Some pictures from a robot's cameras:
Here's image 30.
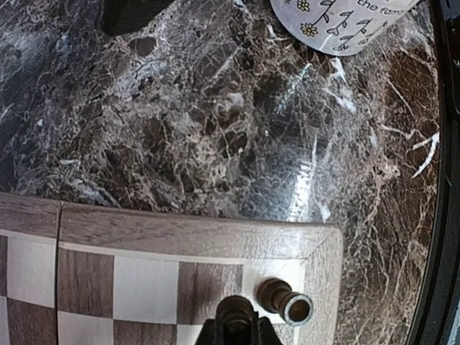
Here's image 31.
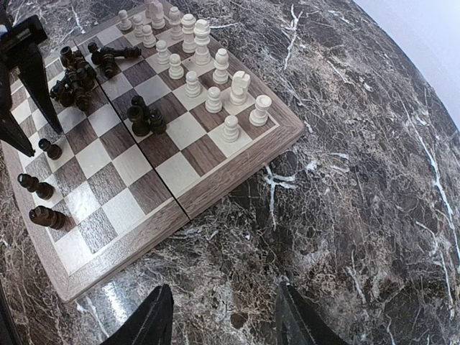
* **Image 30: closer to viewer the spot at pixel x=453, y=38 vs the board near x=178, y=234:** The board near x=178, y=234.
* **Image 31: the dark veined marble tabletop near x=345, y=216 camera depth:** 23.3 cm.
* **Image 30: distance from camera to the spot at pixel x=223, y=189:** 16.5 cm.
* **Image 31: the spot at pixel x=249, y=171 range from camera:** 21.7 cm.
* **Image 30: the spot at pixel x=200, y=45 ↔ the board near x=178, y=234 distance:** 11.8 cm.
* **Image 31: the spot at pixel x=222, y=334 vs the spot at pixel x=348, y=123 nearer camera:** The spot at pixel x=222, y=334.
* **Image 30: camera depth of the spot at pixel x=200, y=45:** 17.7 cm.
